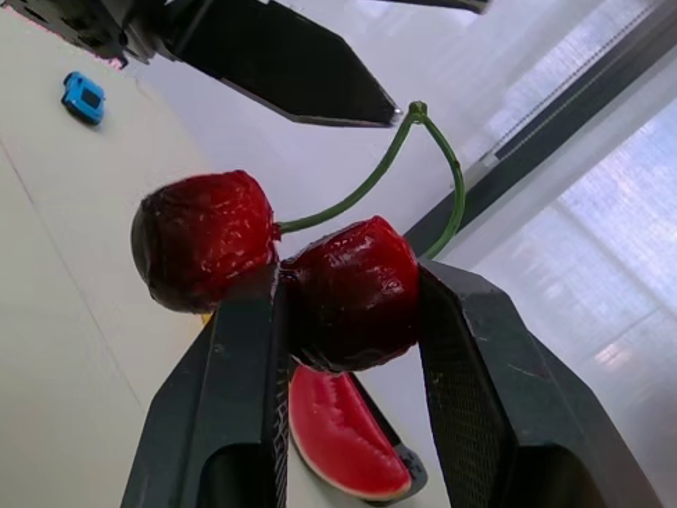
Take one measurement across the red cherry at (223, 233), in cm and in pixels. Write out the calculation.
True size ~ 2.9 cm
Edges: (137, 268), (272, 214)
Apparent size = sqrt((272 - 137)**2 + (268 - 214)**2) = 145 px
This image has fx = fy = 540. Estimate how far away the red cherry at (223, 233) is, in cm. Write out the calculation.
Distance = focal length * true size / apparent size = 540 * 2.9 / 145 = 10.8 cm
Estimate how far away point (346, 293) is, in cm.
9.1
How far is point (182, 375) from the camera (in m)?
0.07
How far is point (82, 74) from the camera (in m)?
0.67
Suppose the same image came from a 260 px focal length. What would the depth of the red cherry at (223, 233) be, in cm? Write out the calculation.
Distance = focal length * true size / apparent size = 260 * 2.9 / 145 = 5.2 cm
